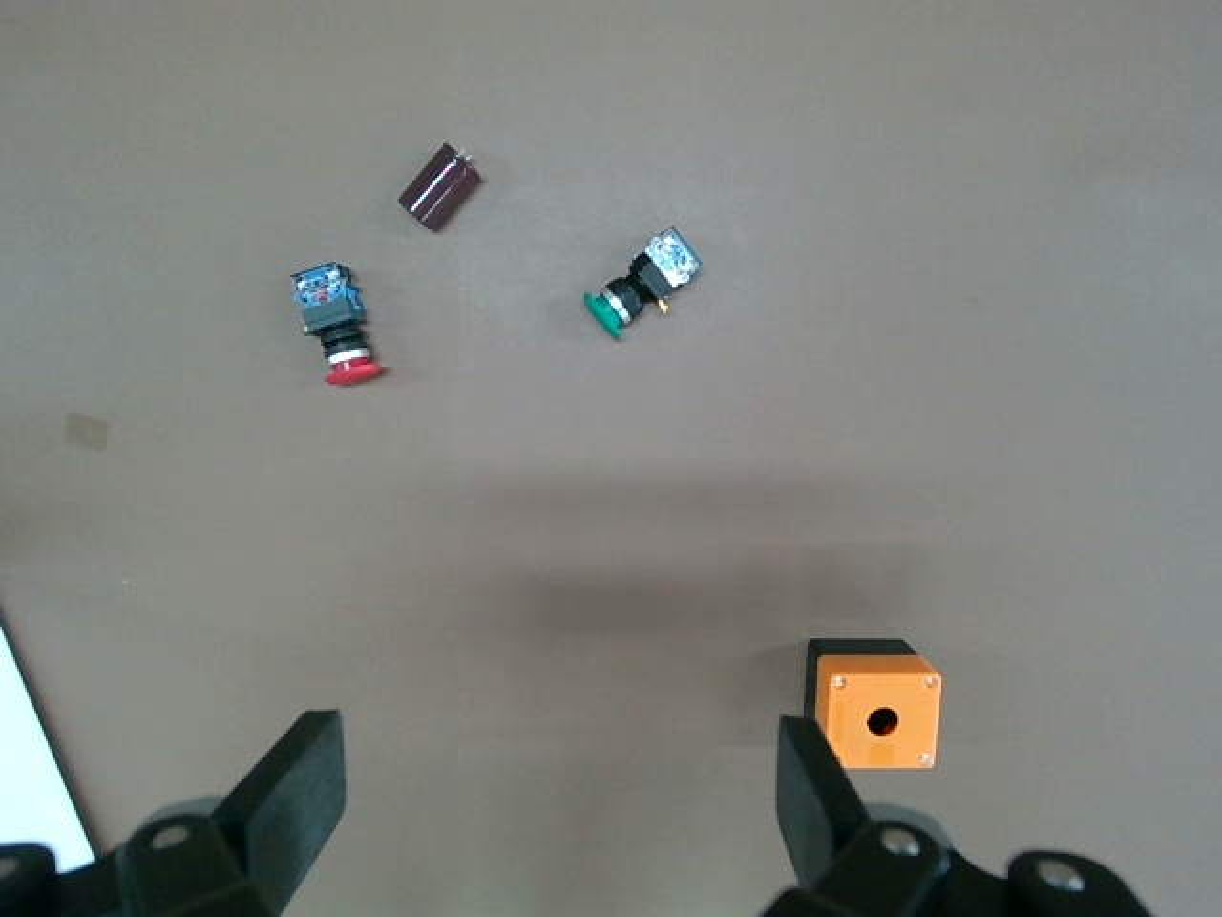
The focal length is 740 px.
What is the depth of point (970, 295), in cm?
52.5
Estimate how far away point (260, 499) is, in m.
0.551
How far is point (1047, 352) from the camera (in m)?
0.531
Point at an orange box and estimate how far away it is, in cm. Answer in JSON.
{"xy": [871, 692], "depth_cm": 51.1}
